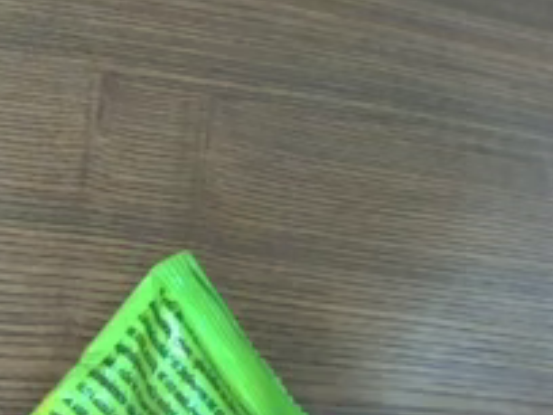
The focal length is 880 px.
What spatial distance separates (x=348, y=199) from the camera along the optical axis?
299 millimetres

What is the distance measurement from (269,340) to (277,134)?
6.6 centimetres

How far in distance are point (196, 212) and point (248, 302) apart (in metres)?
0.032

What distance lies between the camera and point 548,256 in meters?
0.334

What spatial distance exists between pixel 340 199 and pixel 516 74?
0.092 metres

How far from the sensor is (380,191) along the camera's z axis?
0.305 m

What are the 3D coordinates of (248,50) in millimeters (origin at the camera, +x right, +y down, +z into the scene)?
(-10, -52, 290)

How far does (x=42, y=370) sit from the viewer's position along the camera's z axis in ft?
0.798

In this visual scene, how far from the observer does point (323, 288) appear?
28.9cm

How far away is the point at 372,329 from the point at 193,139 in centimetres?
8.5

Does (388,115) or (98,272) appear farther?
(388,115)

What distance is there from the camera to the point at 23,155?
0.250 m

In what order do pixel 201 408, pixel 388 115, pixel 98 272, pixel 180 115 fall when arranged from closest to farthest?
1. pixel 201 408
2. pixel 98 272
3. pixel 180 115
4. pixel 388 115

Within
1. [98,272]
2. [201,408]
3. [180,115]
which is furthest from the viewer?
[180,115]

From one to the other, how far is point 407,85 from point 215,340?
128 millimetres

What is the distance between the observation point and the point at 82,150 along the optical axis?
0.259m

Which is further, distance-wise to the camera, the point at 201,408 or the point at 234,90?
the point at 234,90

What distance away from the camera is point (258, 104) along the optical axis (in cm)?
28.9

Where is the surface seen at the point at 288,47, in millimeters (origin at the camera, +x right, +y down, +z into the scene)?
(3, -54, 298)

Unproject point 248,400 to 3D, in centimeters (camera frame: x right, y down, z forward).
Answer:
(-0.8, 5.1, 23.8)

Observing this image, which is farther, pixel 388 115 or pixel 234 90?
pixel 388 115

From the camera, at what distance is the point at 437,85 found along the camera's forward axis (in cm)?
32.4
